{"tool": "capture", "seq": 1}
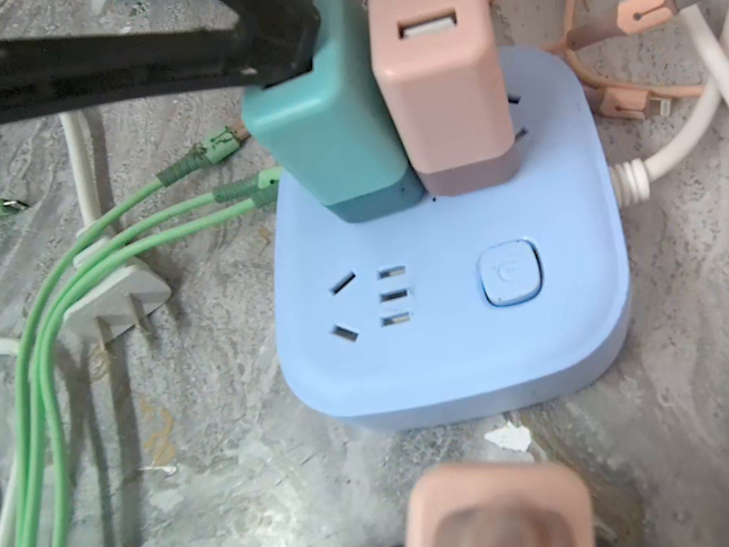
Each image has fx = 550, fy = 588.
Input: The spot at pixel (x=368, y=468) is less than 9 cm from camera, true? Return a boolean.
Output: False
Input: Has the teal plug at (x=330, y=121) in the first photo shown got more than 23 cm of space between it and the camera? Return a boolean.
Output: False
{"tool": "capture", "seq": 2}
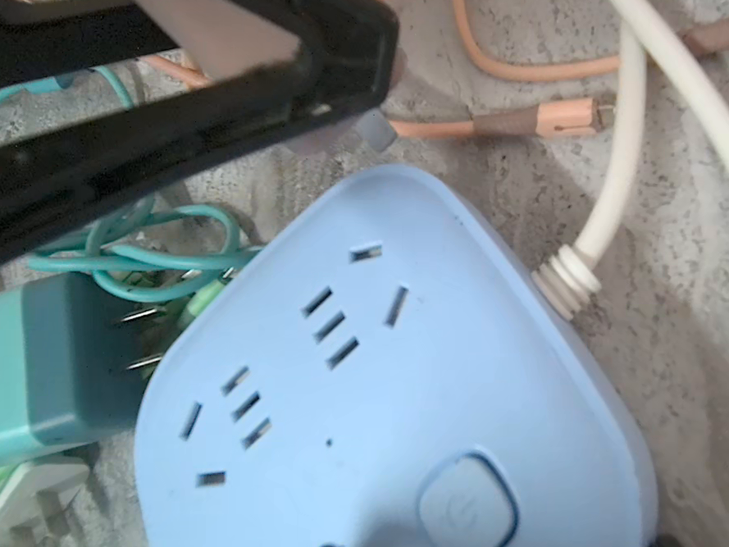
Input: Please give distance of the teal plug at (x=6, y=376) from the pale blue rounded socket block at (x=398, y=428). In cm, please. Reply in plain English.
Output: Around 11.2 cm, point to point.
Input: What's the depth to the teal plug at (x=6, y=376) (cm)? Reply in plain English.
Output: The camera is 16.3 cm from the teal plug at (x=6, y=376).
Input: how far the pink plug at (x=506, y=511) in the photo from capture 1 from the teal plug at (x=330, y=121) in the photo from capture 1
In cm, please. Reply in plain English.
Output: About 8.1 cm apart.
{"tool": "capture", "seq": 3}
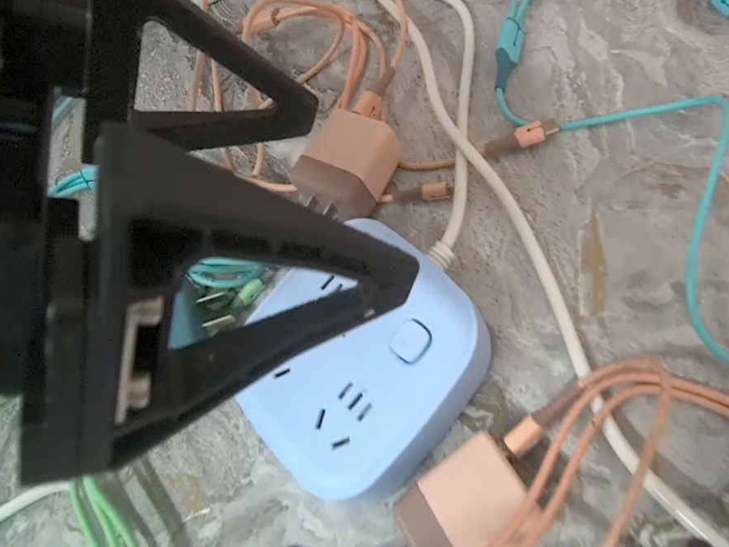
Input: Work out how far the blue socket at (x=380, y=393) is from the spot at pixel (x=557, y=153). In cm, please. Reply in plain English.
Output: 14.3 cm
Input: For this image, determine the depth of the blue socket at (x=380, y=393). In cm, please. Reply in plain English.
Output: 22.7 cm or so.
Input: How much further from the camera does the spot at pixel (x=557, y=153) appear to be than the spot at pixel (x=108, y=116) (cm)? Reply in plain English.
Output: It's 6.7 cm farther away.
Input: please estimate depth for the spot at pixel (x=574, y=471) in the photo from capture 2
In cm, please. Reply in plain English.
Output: Roughly 8.4 cm from the viewpoint.
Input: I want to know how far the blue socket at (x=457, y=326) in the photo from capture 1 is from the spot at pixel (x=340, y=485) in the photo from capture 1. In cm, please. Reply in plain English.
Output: Just about 6.5 cm.
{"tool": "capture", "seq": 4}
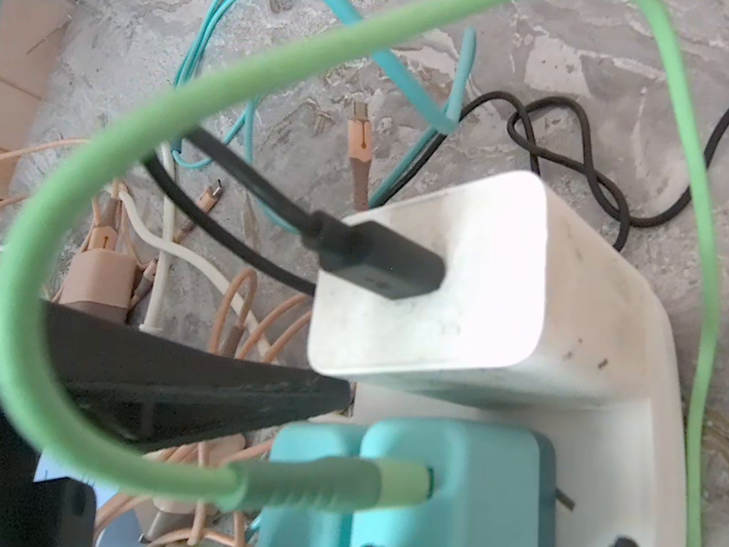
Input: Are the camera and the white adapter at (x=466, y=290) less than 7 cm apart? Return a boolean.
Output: False
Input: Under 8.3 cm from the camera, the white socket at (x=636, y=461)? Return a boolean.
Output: False
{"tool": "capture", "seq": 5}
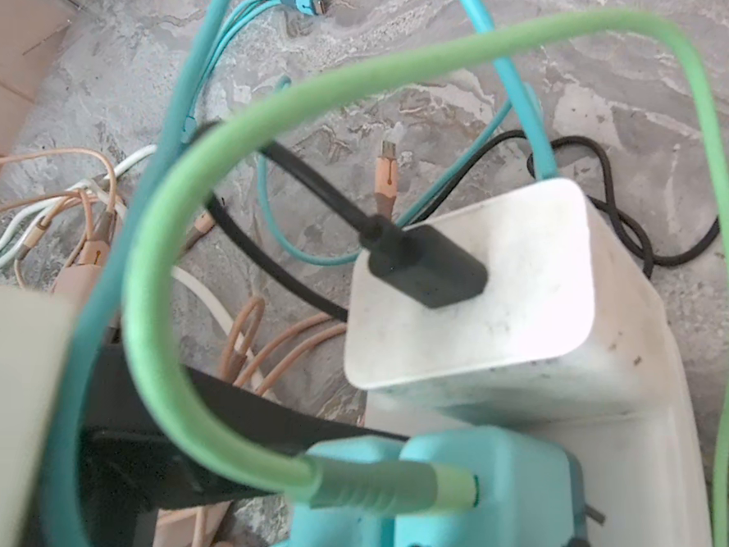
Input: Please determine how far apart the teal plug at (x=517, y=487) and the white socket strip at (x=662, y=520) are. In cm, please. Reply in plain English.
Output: Looks like 4.0 cm.
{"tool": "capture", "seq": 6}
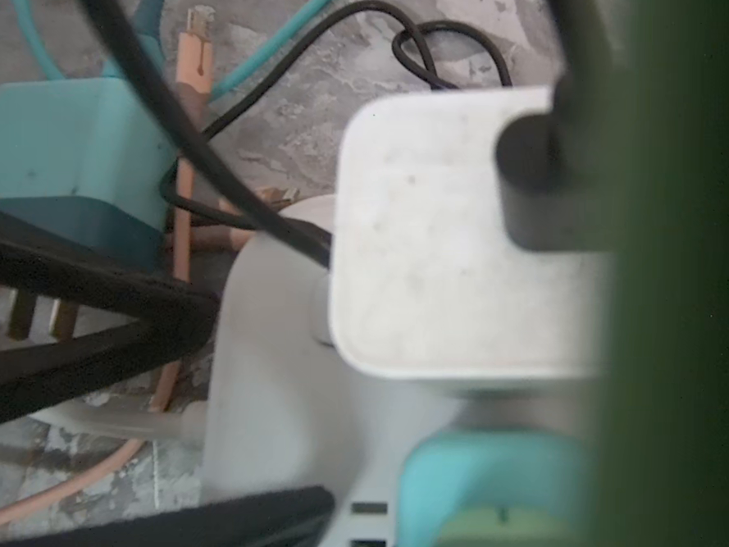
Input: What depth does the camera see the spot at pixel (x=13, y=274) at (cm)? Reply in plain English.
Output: 11.9 cm or so.
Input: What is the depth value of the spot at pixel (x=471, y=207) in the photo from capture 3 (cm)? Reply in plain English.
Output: I'd say 27.8 cm.
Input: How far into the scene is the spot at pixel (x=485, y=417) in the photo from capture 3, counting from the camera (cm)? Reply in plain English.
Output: Depth: 23.5 cm.
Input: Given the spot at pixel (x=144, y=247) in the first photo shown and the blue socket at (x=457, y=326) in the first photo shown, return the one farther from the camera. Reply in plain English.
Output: The spot at pixel (x=144, y=247) in the first photo shown is further.
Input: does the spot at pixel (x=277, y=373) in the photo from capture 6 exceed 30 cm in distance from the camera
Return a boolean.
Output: False
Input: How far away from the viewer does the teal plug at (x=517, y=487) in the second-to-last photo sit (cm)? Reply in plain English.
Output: That's 9.4 cm.
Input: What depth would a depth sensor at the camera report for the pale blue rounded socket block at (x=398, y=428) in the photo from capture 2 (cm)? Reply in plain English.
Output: Estimated at 10.3 cm.
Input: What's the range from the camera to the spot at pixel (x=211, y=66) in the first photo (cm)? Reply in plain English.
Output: Close to 11.7 cm.
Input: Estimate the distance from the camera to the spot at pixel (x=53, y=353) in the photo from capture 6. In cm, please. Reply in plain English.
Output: Approximately 13.8 cm.
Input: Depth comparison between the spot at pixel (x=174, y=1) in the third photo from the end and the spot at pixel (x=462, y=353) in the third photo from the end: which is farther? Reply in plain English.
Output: It would be the spot at pixel (x=174, y=1) in the third photo from the end.
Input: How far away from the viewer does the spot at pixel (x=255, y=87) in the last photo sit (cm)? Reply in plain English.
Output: About 17.7 cm from the camera.
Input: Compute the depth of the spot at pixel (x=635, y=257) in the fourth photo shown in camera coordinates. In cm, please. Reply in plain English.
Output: Roughly 15.6 cm.
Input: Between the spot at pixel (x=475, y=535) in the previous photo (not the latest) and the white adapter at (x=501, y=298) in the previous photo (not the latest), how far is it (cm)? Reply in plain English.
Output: Looks like 3.8 cm.
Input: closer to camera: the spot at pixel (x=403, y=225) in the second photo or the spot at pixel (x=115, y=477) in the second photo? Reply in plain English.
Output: It looks like the spot at pixel (x=403, y=225) in the second photo is nearer.
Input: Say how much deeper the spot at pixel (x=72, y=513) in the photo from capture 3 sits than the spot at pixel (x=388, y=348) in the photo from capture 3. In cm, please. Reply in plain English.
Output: The spot at pixel (x=72, y=513) in the photo from capture 3 sits 7.5 cm further back.
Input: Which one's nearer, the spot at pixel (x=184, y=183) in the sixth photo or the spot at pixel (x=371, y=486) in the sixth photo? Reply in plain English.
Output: The spot at pixel (x=371, y=486) in the sixth photo.
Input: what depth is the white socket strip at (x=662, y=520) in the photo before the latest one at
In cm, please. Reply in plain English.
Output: 10.6 cm or so.
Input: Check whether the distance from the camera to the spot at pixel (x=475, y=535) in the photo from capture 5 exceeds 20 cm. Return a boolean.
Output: False
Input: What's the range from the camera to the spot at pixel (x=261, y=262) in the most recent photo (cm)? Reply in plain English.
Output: 13.1 cm, roughly.
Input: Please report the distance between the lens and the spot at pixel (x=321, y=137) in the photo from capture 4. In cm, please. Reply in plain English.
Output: It's about 29.7 cm away.
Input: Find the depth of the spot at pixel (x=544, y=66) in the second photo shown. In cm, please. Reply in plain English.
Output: Around 13.4 cm.
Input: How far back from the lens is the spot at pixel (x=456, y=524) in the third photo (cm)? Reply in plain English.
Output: The depth is 19.7 cm.
